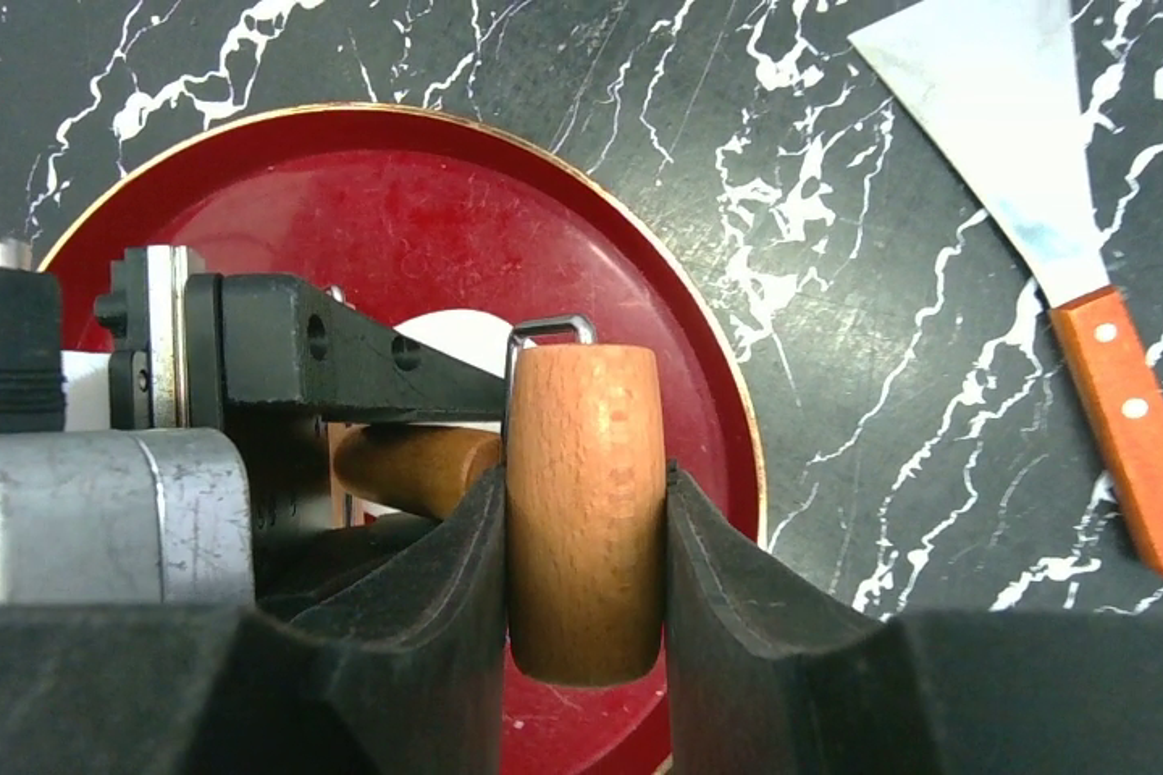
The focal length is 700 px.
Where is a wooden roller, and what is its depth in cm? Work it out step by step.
Position in the image: (587, 443)
Edge pixels: (585, 344), (585, 685)
Size in the image = 685 - 344 = 341 px
True size: about 5.8 cm
Depth = focal length * true size / size in the image = 700 * 5.8 / 341 = 11.9 cm
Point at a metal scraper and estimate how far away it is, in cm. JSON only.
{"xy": [973, 57], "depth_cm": 25.9}
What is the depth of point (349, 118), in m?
0.257
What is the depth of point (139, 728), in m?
0.031
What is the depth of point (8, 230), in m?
0.284
